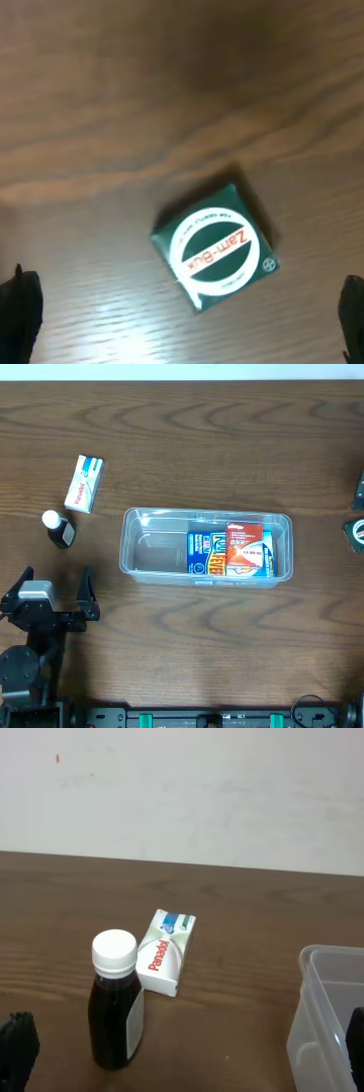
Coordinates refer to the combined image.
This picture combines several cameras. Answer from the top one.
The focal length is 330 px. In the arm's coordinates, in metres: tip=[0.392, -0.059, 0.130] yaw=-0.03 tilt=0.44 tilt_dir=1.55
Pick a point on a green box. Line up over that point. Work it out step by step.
Green box: pixel (215, 249)
Spot straight below the gripper: (191, 239)
Offset right in the picture ≈ 0.015 m
Offset up in the picture ≈ -0.007 m
Picture right, in the arm's axes = (cos(yaw), sin(yaw)) = (cos(-0.03), sin(-0.03)) = (1.000, -0.030)
Picture up, in the arm's axes = (-sin(yaw), cos(yaw)) = (0.030, 1.000)
Move = offset right × picture right + offset up × picture up = 0.015 × (1.000, -0.030) + (-0.007) × (0.030, 1.000) = (0.015, -0.007) m
New position = tip + move = (0.392, -0.059) + (0.015, -0.007) = (0.407, -0.066) m
Length of the move = √(0.015² + (-0.007)²) = 0.017 m
Lined up before the move (within 0.02 m)? 0.017 < 0.02, so yes
